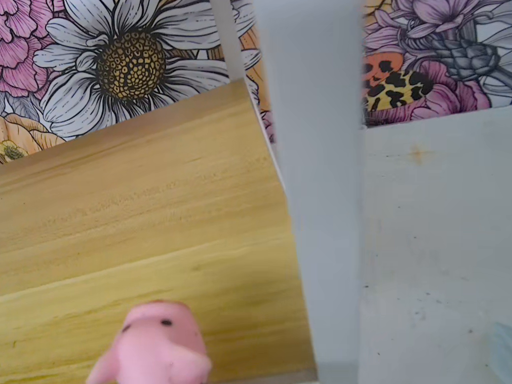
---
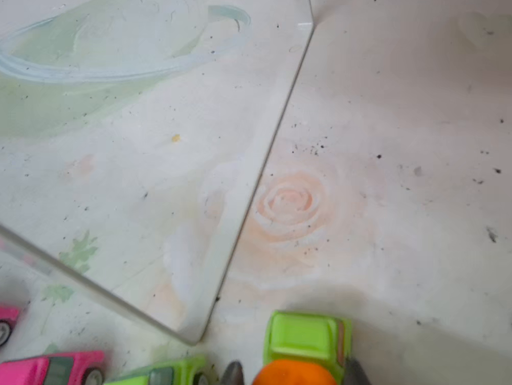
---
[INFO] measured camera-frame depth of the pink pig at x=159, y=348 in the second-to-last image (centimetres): 7.9
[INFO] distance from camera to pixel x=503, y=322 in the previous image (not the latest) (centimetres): 29.1
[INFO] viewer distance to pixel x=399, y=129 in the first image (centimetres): 44.2
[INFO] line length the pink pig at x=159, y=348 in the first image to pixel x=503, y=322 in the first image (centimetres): 28.9
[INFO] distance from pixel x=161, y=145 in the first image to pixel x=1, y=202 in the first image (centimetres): 13.0
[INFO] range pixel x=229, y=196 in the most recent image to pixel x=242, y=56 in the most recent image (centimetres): 11.0
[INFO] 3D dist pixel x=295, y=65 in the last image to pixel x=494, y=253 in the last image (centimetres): 15.0
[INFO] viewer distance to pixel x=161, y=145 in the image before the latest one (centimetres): 22.4
